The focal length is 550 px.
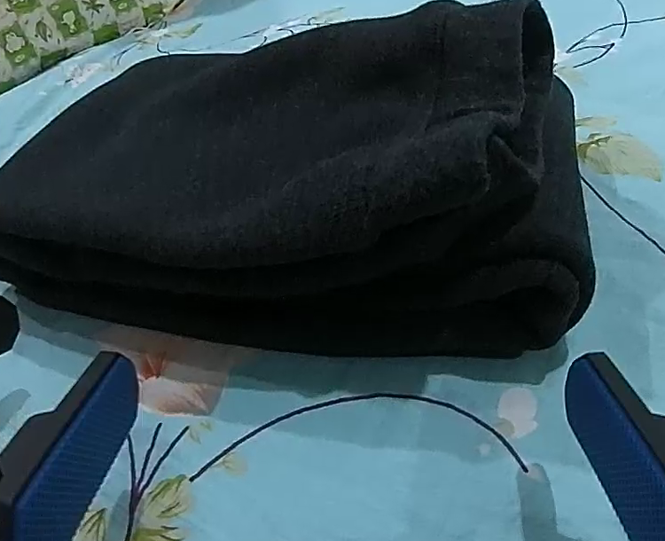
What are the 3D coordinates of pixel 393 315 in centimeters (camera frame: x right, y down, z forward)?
(1.7, 1.3, 15.5)

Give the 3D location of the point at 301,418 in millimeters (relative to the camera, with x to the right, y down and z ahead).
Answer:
(-9, 43, 155)

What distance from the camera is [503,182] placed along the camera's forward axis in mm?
131

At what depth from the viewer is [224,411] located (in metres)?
0.161

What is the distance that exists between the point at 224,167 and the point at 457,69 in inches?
3.27

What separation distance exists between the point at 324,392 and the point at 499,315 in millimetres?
56

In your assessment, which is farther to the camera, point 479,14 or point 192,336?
point 192,336

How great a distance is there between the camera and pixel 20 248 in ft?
0.615

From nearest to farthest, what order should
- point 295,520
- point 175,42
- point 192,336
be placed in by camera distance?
point 295,520 → point 192,336 → point 175,42

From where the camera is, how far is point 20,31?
1.531 ft

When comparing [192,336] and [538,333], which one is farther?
[192,336]

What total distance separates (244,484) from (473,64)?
0.144 metres

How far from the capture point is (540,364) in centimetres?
15.3

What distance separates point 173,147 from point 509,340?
5.28 inches

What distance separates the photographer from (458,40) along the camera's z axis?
0.542 feet

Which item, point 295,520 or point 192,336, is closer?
point 295,520

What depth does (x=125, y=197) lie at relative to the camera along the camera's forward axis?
6.76 inches

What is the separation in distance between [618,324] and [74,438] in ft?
0.503

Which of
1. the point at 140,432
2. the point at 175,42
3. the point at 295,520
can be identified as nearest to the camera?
the point at 295,520

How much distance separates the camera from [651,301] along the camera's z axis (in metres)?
0.158

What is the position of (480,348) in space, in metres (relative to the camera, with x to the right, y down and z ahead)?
(0.043, 0.023, 0.154)

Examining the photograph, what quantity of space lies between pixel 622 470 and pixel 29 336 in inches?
8.28

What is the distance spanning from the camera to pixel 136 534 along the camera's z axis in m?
0.130
